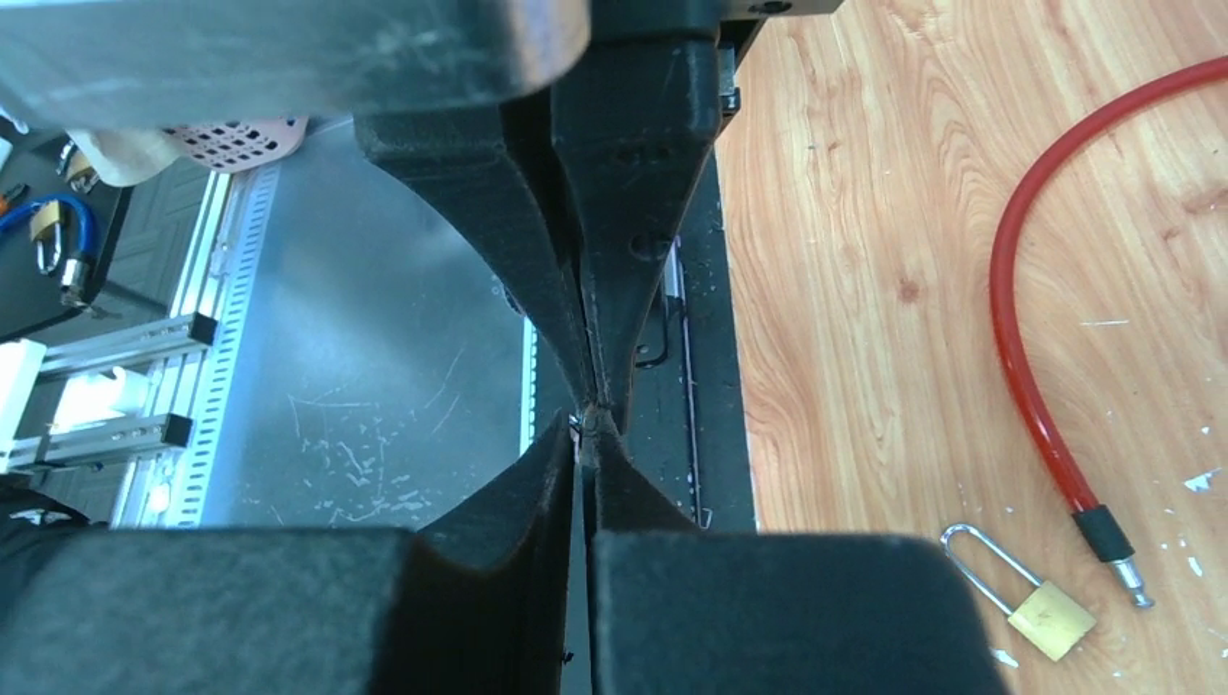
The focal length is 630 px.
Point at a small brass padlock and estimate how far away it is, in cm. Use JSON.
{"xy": [1050, 618], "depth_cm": 30.7}
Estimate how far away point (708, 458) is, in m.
0.42
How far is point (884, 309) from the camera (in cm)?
40.7
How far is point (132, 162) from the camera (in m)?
0.61
